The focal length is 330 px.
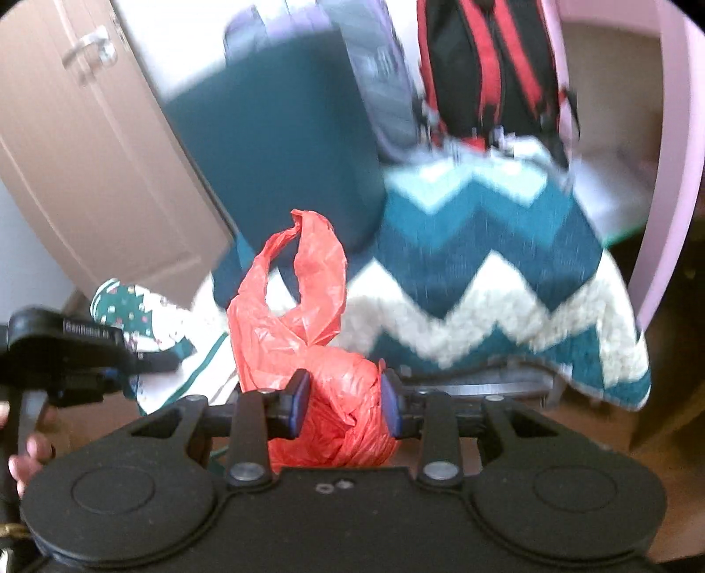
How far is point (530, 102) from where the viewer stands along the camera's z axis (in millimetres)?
461

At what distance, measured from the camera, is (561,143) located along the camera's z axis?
1.589ft

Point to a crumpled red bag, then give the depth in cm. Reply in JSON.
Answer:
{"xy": [335, 397], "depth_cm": 13.0}

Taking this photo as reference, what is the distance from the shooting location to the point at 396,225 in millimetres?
466

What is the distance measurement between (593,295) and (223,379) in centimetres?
39.8

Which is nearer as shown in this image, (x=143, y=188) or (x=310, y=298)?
(x=310, y=298)

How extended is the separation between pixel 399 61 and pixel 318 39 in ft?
0.884

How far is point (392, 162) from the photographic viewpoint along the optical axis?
59.7cm

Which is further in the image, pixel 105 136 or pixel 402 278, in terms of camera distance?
pixel 105 136

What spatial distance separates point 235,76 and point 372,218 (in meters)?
0.265

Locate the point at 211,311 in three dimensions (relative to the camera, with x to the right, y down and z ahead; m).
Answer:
(-0.221, 0.019, 0.496)

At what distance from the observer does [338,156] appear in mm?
356

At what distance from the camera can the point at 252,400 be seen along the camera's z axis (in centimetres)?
8.9

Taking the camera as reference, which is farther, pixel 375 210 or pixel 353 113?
pixel 375 210

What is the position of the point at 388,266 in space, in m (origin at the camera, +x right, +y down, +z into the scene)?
(0.051, -0.042, 0.409)

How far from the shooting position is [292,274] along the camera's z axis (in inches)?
18.19

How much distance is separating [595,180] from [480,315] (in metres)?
0.487

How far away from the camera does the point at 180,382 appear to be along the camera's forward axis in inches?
9.09
